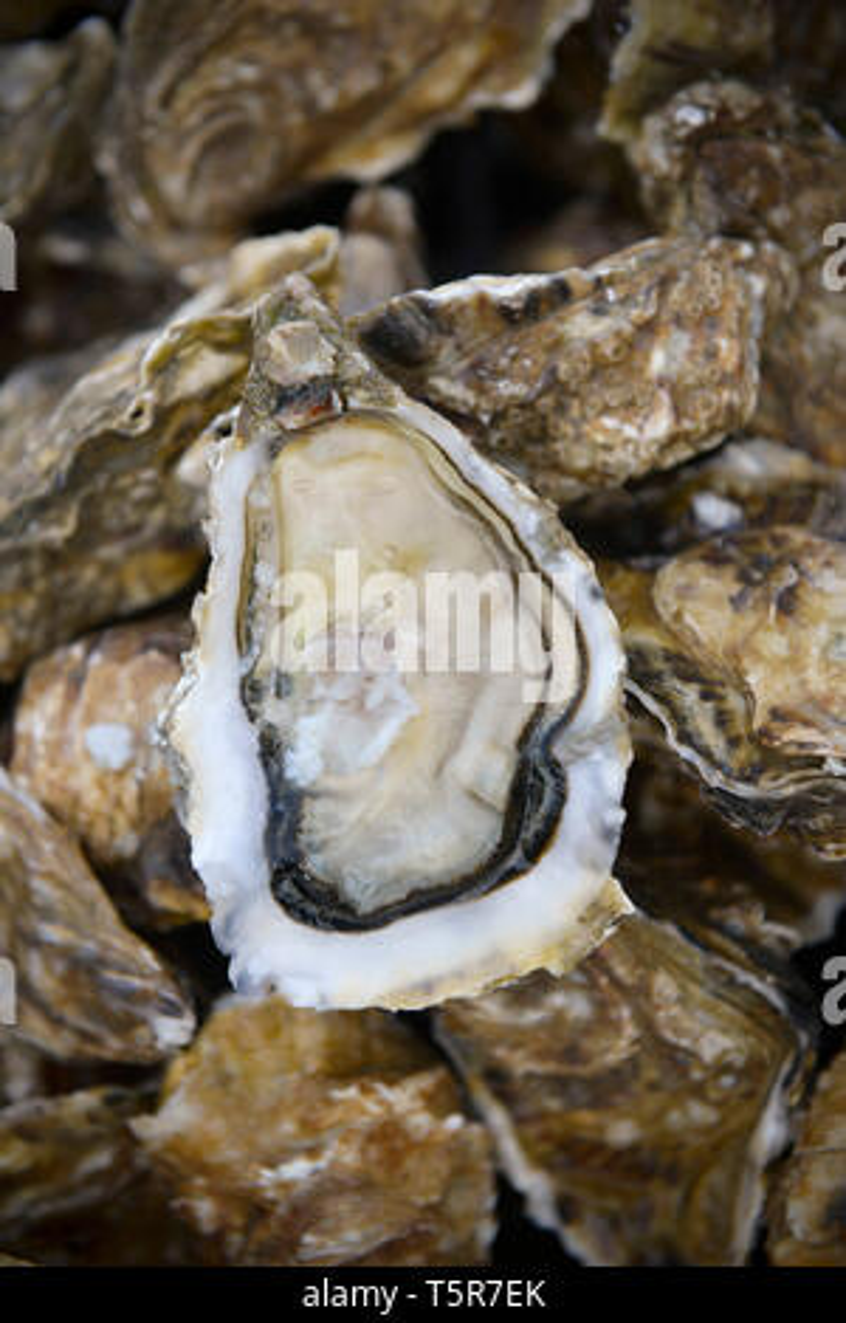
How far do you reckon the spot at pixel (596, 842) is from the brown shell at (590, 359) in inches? About 2.7 in, straight-line.
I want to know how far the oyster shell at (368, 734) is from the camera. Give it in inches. It's roughly 10.4 in from the lens.
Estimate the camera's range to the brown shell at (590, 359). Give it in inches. Roughly 10.6 in from the viewpoint.
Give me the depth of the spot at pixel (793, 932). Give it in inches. I'd say 11.5 in.
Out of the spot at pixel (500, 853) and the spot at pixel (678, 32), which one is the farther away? Farther: the spot at pixel (678, 32)
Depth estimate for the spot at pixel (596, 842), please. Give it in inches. 10.0 in or so.
